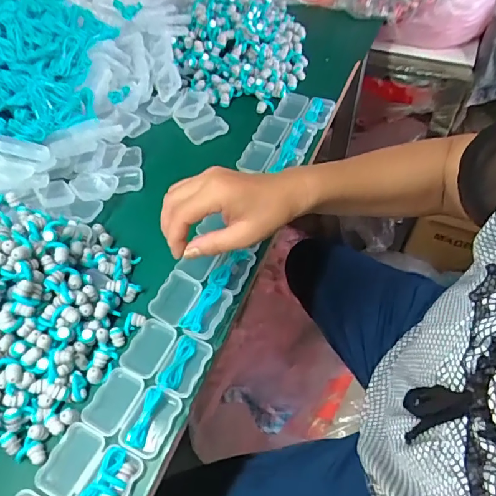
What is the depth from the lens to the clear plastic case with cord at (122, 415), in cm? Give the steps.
Edges: (95, 393), (168, 433)
Physical size across the line of sight ≈ 7.4 cm
Apparent size = √((168 − 95)² + (433 − 393)²) = 83 px
Focal length ≈ 440 px
Depth = focal length × physical size / apparent size = 440 × 7.4 / 83 = 39.2 cm
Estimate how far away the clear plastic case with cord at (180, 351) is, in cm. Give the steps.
Edges: (132, 339), (201, 374)
Physical size across the line of sight ≈ 7.4 cm
Apparent size = √((201 − 132)² + (374 − 339)²) = 77 px
Depth = focal length × physical size / apparent size = 440 × 7.4 / 77 = 42.3 cm
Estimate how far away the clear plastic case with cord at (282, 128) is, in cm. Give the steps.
Edges: (257, 127), (311, 141)
Physical size across the line of sight ≈ 7.3 cm
Apparent size = √((311 − 257)² + (141 − 127)²) = 56 px
Depth = focal length × physical size / apparent size = 440 × 7.3 / 56 = 57.4 cm
